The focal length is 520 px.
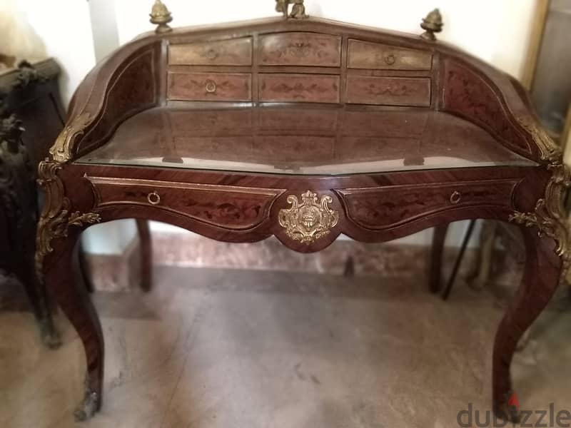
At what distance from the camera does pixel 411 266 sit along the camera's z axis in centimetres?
183

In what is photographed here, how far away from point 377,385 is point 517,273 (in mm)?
733

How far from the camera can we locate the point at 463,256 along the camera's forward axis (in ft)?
5.93

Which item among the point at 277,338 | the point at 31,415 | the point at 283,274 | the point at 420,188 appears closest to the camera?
the point at 420,188

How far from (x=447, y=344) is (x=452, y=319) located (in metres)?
0.13

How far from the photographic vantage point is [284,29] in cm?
133

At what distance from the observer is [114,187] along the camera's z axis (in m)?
1.04

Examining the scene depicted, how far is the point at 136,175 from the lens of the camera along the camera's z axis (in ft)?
3.37

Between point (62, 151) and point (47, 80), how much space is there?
0.51 m

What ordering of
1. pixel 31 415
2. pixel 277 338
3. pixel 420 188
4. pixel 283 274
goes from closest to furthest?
1. pixel 420 188
2. pixel 31 415
3. pixel 277 338
4. pixel 283 274

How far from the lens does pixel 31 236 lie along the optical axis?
1395mm

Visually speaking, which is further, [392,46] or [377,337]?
[377,337]

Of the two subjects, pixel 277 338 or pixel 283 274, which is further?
pixel 283 274

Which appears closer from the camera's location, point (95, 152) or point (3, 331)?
point (95, 152)

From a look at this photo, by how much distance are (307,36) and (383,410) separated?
98 centimetres

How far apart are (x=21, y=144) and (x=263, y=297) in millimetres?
861

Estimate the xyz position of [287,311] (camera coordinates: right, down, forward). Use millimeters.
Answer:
(6, 315, 1685)

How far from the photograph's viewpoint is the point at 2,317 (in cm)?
163

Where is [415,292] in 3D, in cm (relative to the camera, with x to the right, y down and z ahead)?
(45, 27, 179)

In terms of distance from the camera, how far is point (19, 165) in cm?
130

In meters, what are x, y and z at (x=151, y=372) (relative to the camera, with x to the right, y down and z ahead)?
(-0.37, 0.44, 1.44)

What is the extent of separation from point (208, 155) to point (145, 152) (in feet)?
0.42

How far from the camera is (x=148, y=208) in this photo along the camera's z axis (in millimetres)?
1071
